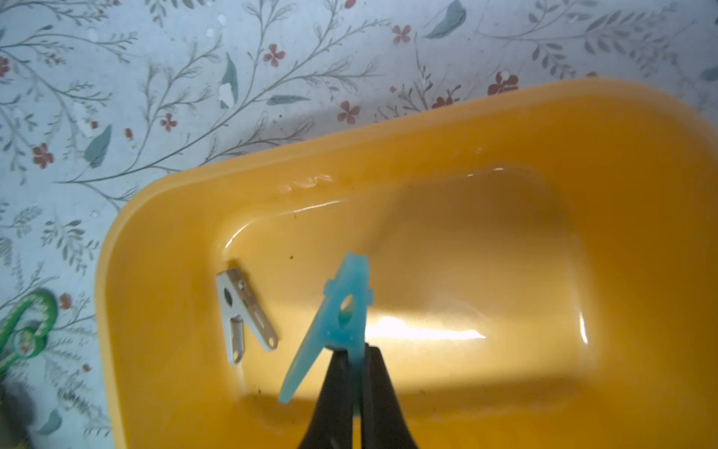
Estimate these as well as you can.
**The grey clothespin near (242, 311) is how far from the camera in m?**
Relative to the camera, the grey clothespin near (242, 311) sits at a depth of 0.154 meters.

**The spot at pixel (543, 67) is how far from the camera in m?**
Relative to the camera, the spot at pixel (543, 67) sits at a depth of 0.146 meters.

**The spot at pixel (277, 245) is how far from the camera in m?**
Relative to the camera, the spot at pixel (277, 245) sits at a depth of 0.164 meters.

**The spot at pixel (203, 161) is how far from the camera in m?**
Relative to the camera, the spot at pixel (203, 161) sits at a depth of 0.174 meters.

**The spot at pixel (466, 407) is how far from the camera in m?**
Relative to the camera, the spot at pixel (466, 407) sits at a depth of 0.151 meters.

